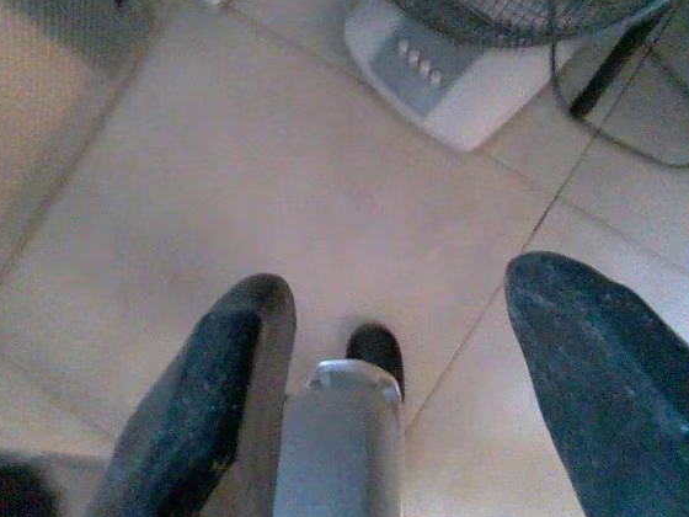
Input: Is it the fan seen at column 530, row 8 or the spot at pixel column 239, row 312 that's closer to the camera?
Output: spot at pixel column 239, row 312
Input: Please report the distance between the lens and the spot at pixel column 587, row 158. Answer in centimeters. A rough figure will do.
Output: 59
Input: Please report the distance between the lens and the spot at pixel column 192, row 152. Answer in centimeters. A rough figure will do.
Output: 66
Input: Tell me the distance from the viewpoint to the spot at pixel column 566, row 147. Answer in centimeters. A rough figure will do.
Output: 59
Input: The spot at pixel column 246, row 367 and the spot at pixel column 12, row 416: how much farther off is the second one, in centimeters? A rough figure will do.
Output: 61
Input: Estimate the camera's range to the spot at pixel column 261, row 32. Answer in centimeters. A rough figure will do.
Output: 66
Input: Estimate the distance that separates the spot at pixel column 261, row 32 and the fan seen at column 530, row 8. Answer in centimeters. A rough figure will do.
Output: 38
